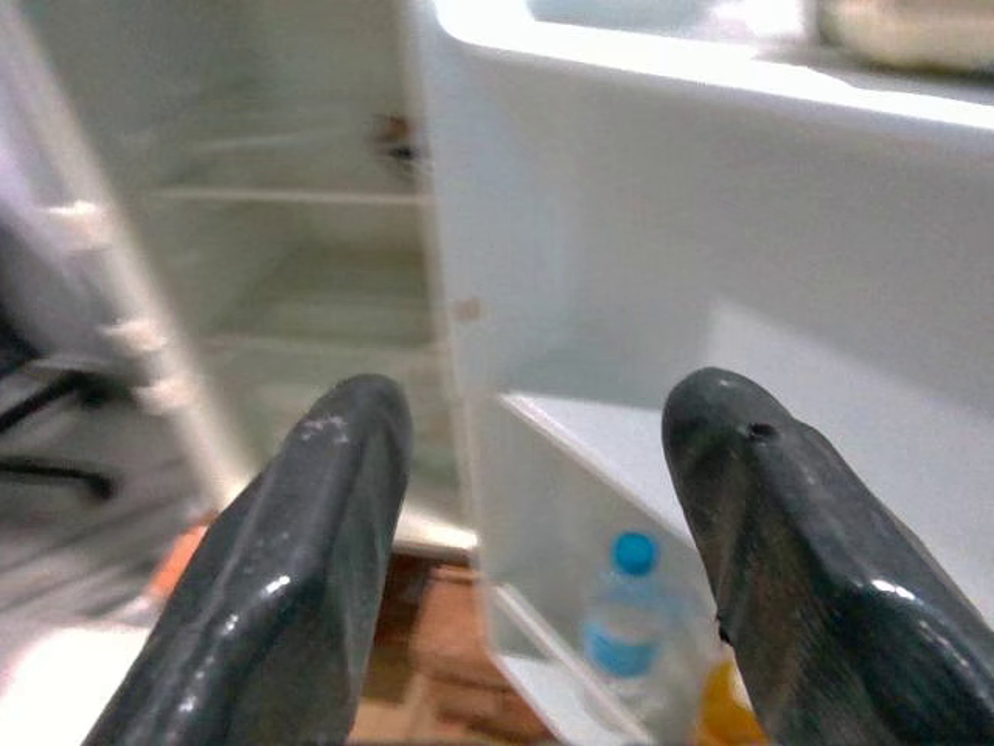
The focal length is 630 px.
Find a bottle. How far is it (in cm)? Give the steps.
Position in the image: (626, 606)
Edges: (583, 621), (664, 627)
Apparent size = √((664 − 583)² + (627 − 621)²) = 81 px
Actual size ≈ 6.9 cm
Depth = focal length × actual size ÷ apparent size = 630 × 6.9 ÷ 81 = 53.7 cm
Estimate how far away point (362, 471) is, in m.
0.07
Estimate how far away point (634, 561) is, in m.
0.49
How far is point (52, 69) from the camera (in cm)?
51.2
